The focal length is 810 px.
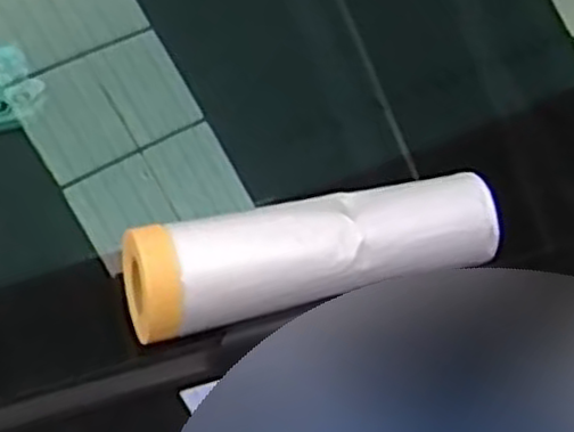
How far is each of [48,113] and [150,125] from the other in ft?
1.174

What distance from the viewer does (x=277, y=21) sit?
266.5 cm

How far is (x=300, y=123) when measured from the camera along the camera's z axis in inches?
106.04

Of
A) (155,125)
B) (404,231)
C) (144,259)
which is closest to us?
(144,259)

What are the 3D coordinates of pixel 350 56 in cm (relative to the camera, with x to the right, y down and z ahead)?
(20.9, -52.8, 264.1)

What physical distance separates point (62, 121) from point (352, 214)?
2593mm

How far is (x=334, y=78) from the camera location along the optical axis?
263.6 cm

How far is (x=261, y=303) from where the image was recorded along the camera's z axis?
1.350ft

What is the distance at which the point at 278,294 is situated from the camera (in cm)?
41.1

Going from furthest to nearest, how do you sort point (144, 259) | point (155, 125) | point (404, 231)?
point (155, 125), point (404, 231), point (144, 259)

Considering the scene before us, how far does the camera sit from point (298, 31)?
2656mm

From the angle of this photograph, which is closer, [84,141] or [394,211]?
[394,211]

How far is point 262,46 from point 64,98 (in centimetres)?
73.0

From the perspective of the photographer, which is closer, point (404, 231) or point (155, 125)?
point (404, 231)

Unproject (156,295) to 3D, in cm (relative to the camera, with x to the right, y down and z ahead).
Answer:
(-6.0, 3.7, 38.5)

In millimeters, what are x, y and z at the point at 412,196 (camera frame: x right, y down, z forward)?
(69, -11, 442)

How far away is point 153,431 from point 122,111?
100.61 inches

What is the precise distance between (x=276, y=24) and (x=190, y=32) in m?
0.296

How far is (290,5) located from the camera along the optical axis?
265.4 centimetres

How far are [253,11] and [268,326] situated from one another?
238.4cm

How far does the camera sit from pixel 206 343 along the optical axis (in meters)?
0.409

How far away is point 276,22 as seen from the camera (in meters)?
2.666
